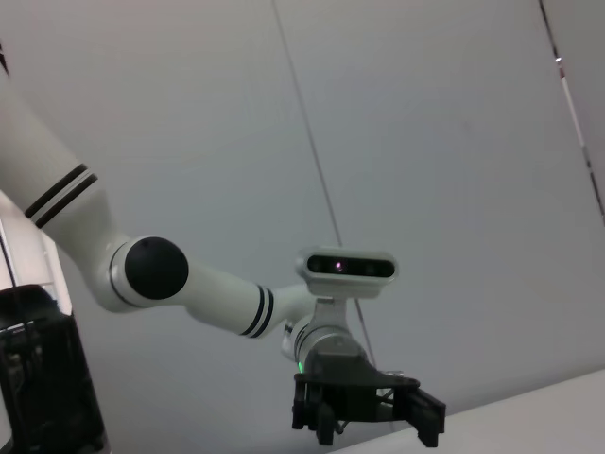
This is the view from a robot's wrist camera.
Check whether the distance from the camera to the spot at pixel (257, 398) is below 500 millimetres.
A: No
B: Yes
A
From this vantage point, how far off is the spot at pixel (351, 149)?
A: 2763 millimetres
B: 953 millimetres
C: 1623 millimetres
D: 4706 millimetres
B
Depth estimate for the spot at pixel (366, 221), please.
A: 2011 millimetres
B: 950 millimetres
B
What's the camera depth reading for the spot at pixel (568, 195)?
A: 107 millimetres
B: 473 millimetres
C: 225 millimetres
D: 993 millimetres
D
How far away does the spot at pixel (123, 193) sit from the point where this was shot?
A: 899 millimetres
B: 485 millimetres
A
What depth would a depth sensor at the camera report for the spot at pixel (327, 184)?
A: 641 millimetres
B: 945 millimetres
B
